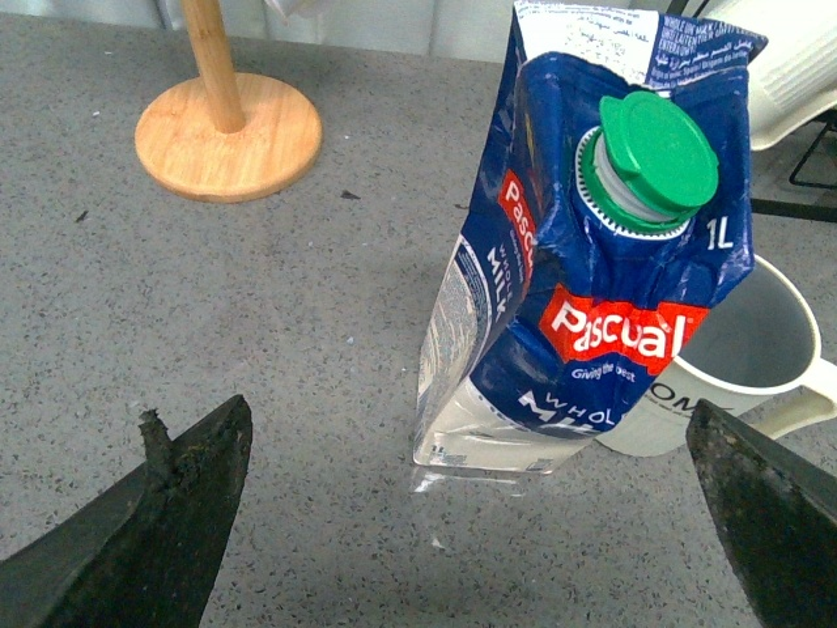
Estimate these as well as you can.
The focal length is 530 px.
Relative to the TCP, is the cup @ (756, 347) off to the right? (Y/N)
Y
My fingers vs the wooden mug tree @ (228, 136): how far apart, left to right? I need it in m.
I'd say 0.145 m to the left.
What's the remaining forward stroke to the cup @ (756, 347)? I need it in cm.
Something like 13.2 cm.
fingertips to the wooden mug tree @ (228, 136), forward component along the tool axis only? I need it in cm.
31.0 cm in the pointing direction.
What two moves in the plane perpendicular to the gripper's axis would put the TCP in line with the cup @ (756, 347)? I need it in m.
The gripper should go 0.154 m to the right and 0.069 m down.
